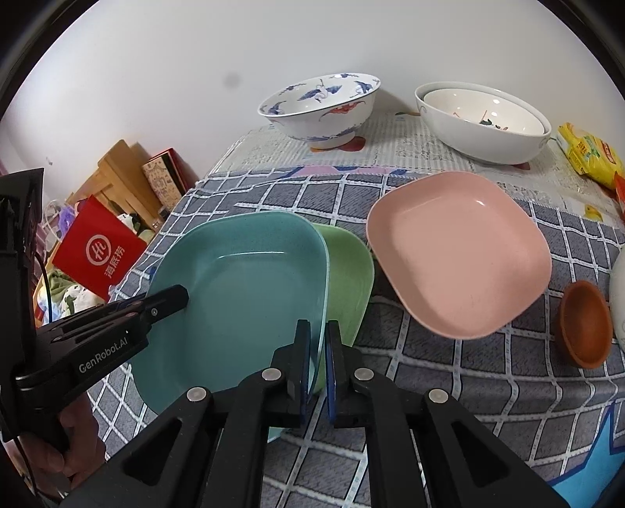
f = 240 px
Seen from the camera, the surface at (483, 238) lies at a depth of 7 in.
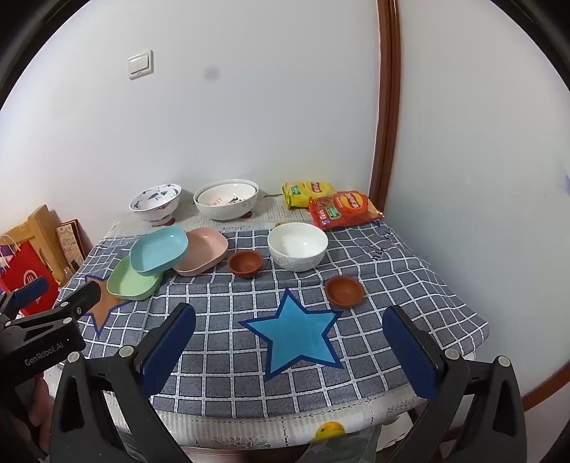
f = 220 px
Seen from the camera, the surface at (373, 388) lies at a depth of 10 in.
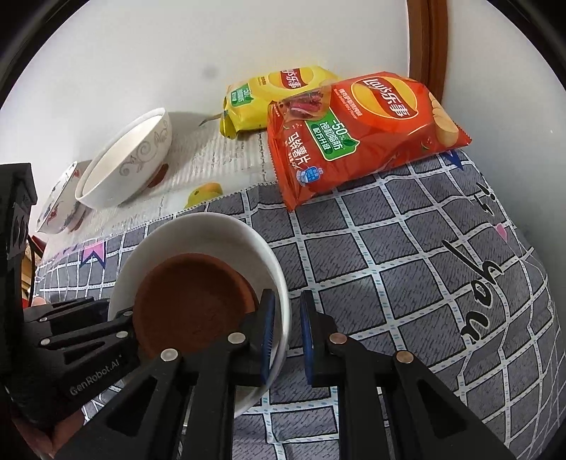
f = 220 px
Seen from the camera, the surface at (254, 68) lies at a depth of 11 in.
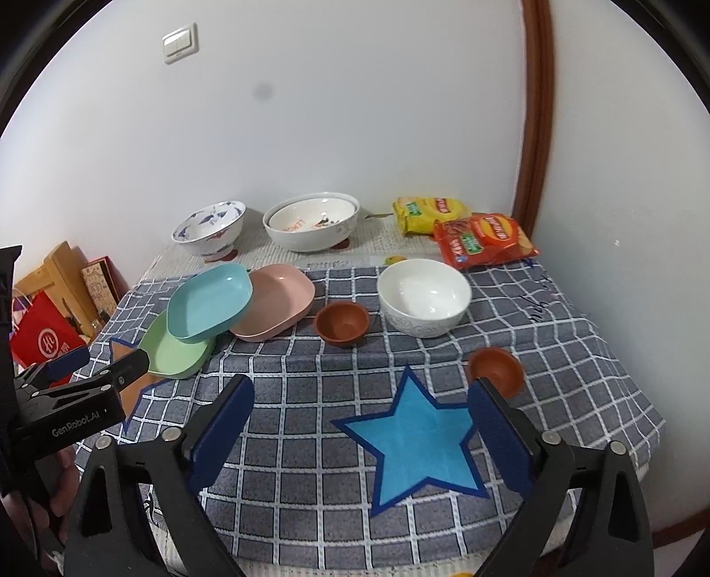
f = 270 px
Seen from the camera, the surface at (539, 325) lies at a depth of 13 in.
